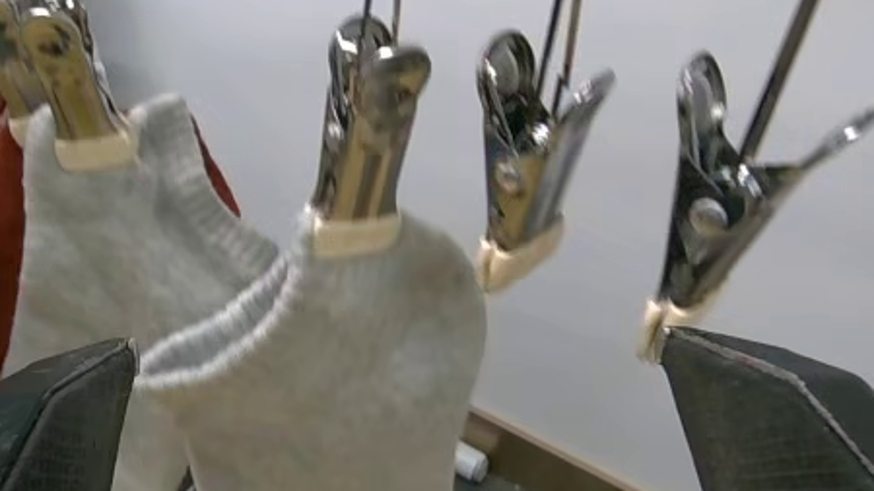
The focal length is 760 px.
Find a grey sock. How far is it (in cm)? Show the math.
Location: (319, 396)
Opposite edges: (156, 398), (455, 445)
Span in the image = sqrt((455 - 156)^2 + (445 - 398)^2) = 303 px
Real span ≈ 8.1 cm
Distance from the camera = focal length * real span / span in the image = 760 * 8.1 / 303 = 20.3 cm
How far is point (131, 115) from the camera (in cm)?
23.6
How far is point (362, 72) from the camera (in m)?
0.151
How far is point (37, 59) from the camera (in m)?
0.201
